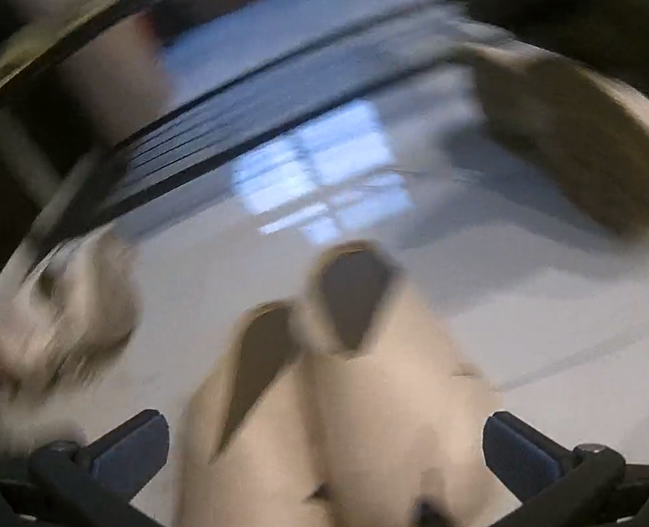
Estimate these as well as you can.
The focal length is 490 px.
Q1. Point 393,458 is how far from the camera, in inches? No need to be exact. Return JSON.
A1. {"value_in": 7}

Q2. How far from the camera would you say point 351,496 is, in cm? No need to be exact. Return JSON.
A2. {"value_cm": 19}

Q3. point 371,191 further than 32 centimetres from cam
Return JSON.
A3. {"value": true}

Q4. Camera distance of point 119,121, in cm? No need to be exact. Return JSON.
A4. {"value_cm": 88}

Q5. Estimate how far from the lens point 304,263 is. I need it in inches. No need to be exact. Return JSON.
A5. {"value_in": 16}

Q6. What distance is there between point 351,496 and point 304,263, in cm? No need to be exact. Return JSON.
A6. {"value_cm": 23}

